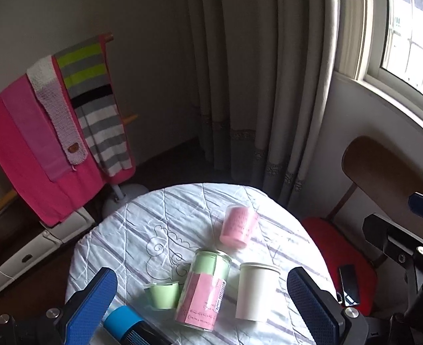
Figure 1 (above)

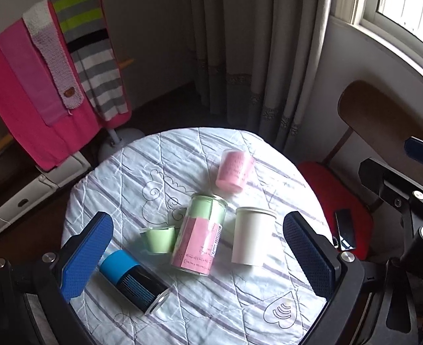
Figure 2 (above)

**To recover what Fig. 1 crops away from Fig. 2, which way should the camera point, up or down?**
down

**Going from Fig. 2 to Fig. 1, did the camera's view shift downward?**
no

